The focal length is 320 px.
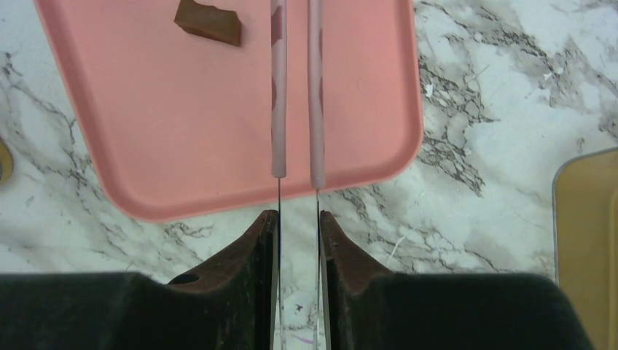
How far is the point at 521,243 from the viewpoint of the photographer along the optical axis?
0.841 feet

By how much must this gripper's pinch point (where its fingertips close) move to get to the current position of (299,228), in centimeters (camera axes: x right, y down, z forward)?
(-0.3, 2.0, 9.2)

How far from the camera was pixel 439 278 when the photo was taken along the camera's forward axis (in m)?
0.03

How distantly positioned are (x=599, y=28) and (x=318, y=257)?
0.843 ft

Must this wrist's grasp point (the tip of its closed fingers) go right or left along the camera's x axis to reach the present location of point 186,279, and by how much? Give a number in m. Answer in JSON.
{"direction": "left", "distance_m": 0.022}

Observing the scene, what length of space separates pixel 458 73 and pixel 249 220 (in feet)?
0.60

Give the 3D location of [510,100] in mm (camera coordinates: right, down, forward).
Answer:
(144, -55, 226)

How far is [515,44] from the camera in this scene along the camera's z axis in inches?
8.54

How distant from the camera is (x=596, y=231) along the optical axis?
217mm

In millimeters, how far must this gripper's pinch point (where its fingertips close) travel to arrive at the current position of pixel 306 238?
99

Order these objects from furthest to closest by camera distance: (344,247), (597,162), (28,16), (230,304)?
(597,162) → (28,16) → (344,247) → (230,304)

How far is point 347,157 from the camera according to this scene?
0.745 feet

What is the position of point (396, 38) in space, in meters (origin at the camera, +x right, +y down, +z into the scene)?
(0.057, -0.092, 0.208)

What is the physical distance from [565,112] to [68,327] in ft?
0.98

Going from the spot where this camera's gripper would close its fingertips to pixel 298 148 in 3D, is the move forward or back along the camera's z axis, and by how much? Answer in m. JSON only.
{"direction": "forward", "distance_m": 0.074}

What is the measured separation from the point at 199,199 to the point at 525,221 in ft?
0.83

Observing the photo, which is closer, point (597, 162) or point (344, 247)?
point (344, 247)

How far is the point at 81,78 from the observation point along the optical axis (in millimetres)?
202

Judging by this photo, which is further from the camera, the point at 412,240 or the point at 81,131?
the point at 412,240

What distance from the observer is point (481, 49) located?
0.22m

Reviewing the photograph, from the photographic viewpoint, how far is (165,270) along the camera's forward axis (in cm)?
24.4

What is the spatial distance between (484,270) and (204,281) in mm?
261

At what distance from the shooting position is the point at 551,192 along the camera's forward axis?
0.808ft

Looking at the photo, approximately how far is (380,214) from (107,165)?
198mm

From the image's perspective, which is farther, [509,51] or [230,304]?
[509,51]

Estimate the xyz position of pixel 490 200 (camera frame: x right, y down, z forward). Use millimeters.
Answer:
(139, 18, 245)

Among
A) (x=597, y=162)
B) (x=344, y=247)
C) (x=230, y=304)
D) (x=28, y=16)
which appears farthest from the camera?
(x=597, y=162)
